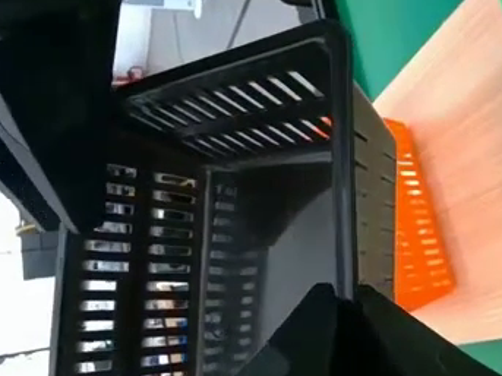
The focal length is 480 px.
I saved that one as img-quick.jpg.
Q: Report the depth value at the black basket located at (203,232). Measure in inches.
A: Close to 8.3 inches.
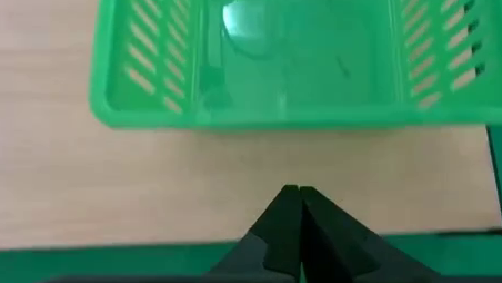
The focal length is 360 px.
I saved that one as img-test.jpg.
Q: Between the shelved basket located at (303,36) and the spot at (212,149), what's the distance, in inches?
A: I'd say 2.6 inches.
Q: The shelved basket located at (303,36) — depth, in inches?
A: Roughly 6.4 inches from the viewpoint.
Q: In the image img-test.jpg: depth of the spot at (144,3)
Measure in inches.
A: Maybe 4.9 inches.
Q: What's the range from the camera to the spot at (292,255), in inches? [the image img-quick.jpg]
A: 7.3 inches from the camera.
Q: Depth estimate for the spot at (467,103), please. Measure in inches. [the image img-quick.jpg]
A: It's about 11.0 inches away.
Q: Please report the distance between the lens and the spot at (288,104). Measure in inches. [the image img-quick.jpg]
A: Roughly 6.0 inches.
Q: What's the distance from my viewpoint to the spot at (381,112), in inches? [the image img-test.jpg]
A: Around 3.6 inches.
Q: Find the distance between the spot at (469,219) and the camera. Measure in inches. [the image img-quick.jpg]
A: 11.1 inches from the camera.
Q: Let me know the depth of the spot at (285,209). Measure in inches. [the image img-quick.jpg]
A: Around 7.5 inches.
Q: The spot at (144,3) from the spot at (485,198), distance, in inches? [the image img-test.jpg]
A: roughly 5.8 inches
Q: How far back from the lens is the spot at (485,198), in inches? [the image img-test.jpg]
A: I'd estimate 5.3 inches.
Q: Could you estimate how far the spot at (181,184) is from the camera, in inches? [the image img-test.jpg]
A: Approximately 5.7 inches.
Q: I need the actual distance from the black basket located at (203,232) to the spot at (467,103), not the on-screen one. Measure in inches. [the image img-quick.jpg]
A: 7.2 inches or so.
